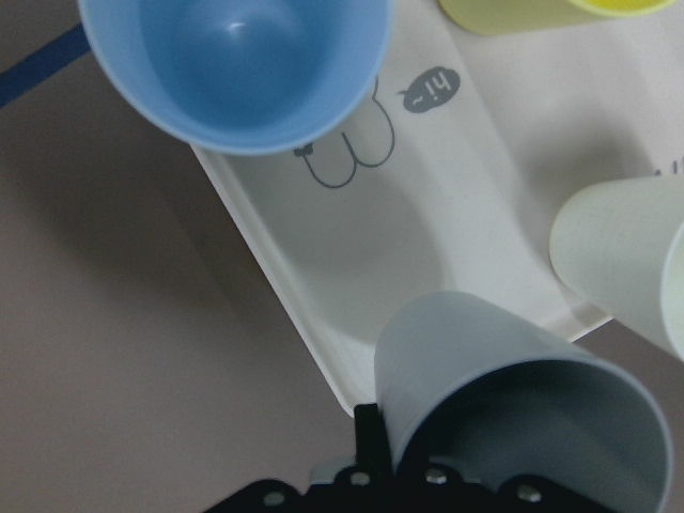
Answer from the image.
Comparing the surface at (153,490) and the surface at (508,497), the more distant object is the surface at (153,490).
The image puts the surface at (189,192) at a depth of 20.9 cm.
From the lens, the surface at (650,302) is about 16.9 cm away.
The depth of the surface at (238,353) is 22.7 cm.
Going straight from the surface at (153,490) to the surface at (96,127) covers 16.5 cm.
The surface at (96,127) appears at a camera distance of 19.6 cm.
